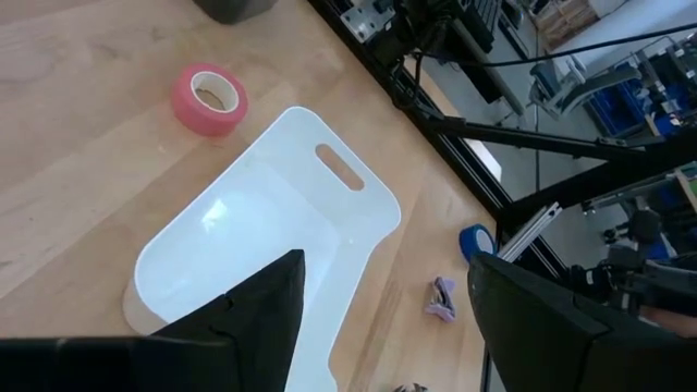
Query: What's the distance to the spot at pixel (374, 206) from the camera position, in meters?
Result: 0.330
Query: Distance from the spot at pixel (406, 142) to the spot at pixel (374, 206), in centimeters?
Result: 24.1
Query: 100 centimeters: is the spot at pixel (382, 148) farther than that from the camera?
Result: No.
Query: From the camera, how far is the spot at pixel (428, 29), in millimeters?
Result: 499
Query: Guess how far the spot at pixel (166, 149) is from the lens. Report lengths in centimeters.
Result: 28.5
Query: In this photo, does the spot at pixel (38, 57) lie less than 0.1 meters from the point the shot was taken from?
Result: No.
